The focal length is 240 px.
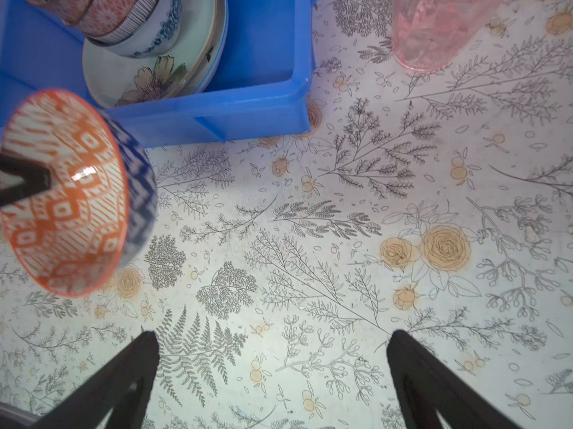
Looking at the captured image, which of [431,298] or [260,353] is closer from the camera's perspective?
[431,298]

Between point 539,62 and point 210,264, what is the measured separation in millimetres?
366

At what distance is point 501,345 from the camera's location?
213 mm

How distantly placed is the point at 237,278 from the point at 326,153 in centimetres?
16.2

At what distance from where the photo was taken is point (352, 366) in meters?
0.236

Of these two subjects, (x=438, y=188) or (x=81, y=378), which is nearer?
(x=438, y=188)

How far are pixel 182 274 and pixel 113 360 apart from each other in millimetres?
224

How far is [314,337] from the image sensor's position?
246 millimetres

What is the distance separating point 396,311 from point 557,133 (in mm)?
197

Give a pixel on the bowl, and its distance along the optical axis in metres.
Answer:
[71, 193], 0.181 metres

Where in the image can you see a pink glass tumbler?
(429, 33)

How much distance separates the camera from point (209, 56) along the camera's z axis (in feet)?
0.815

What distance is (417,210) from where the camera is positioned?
23.5 cm

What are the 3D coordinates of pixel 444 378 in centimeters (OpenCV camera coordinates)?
(4.4, 4.3, 7.1)

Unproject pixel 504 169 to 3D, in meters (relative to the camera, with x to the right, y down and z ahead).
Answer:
(0.191, -0.037, 0.223)

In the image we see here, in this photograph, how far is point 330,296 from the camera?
246 millimetres

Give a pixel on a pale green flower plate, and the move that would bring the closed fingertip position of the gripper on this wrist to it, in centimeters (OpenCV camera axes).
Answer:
(157, 74), offset (-14.6, -20.3, 17.8)

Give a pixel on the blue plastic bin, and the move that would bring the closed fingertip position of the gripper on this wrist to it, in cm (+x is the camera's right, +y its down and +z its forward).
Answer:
(250, 108), offset (-2.2, -12.6, 8.8)

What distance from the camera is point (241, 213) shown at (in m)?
0.276

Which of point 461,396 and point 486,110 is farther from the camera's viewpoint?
point 486,110

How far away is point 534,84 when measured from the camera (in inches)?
8.81
